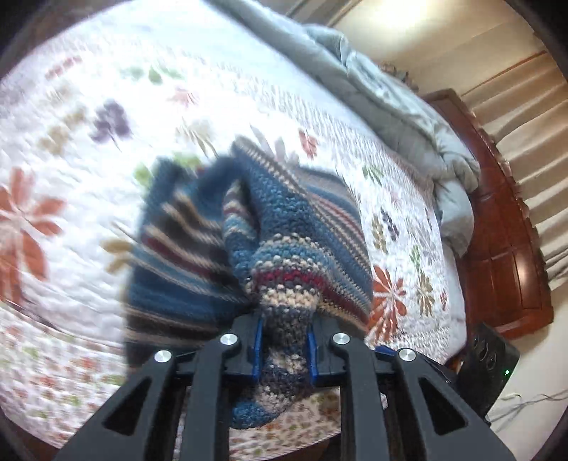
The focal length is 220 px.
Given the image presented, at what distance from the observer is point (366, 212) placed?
1.517ft

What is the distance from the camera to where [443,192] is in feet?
2.462

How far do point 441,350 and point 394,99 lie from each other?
0.971 metres

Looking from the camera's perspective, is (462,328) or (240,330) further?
(462,328)

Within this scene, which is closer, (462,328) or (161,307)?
(161,307)

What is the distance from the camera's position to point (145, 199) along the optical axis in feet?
0.688

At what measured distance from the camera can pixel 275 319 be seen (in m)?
0.089

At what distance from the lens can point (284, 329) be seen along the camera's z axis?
8.9cm

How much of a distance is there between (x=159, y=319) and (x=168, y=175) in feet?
0.524

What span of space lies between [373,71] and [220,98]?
2.760 feet

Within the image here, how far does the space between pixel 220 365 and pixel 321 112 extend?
26.65 inches

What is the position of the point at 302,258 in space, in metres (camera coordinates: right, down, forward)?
(0.009, 0.008, 0.098)

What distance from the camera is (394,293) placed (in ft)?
1.355

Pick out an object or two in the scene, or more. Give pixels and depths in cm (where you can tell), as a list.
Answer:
- knit garment [284,220]: 10.8 cm
- black box [490,362]
- floral quilt [89,213]
- grey duvet [408,117]: 65.8 cm

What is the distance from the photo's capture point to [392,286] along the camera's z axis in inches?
16.27

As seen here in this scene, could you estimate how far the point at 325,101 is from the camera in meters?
0.636

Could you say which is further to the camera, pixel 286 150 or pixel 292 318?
pixel 286 150

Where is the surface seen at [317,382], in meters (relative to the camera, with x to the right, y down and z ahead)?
(0.012, 0.051, 0.066)
